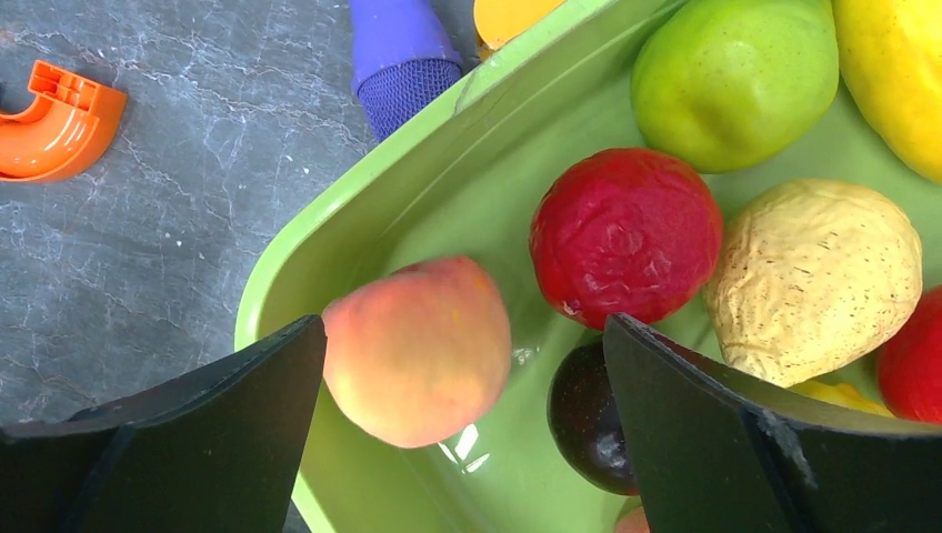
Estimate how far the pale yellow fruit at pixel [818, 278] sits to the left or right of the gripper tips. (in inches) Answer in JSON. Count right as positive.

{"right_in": 5.0}

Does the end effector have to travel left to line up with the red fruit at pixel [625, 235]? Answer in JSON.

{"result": false}

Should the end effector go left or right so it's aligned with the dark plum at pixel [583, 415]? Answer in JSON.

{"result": "right"}

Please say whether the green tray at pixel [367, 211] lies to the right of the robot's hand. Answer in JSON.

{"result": false}

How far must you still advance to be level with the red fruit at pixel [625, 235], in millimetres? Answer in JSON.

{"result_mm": 33}

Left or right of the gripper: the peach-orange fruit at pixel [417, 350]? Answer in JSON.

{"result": "left"}

